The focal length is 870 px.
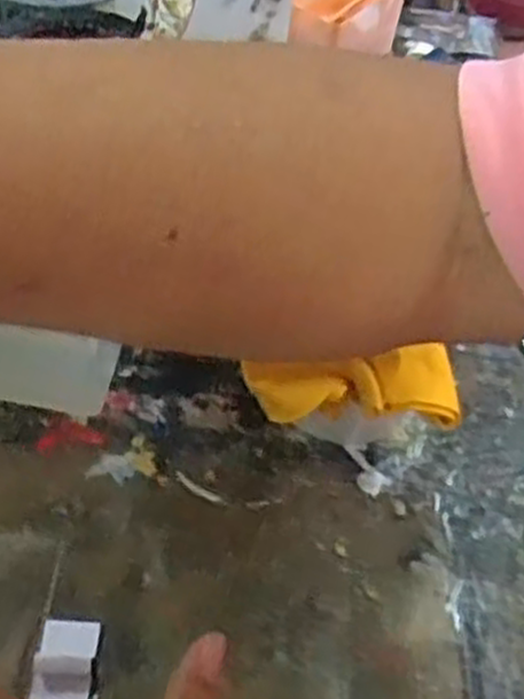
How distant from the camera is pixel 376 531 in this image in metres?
0.479

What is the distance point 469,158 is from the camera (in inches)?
9.18

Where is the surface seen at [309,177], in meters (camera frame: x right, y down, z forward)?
(0.011, -0.041, 0.205)

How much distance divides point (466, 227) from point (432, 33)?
0.619 m

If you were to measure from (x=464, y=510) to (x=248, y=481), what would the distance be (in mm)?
120

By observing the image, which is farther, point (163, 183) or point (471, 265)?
point (471, 265)

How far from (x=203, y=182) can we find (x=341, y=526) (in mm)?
322

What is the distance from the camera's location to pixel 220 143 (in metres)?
0.192

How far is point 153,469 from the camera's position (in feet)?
1.604

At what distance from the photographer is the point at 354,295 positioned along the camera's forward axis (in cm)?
22.9

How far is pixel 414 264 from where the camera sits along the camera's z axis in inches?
9.16

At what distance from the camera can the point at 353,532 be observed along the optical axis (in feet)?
1.569

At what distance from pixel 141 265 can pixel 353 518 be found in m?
0.319

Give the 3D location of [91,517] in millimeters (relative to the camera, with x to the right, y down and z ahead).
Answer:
(-91, 88, 470)

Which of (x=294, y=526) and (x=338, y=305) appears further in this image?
(x=294, y=526)

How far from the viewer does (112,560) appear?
18.07 inches

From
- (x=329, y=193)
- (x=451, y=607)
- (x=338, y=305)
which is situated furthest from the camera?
(x=451, y=607)

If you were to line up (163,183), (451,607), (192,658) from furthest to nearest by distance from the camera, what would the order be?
(451,607) → (192,658) → (163,183)

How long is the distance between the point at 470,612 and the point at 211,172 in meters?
0.338

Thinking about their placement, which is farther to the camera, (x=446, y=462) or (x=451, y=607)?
(x=446, y=462)

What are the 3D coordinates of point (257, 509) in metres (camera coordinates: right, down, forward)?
(-0.003, 0.085, 0.481)

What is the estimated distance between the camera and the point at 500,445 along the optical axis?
517mm

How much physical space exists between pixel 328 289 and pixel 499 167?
0.185 feet
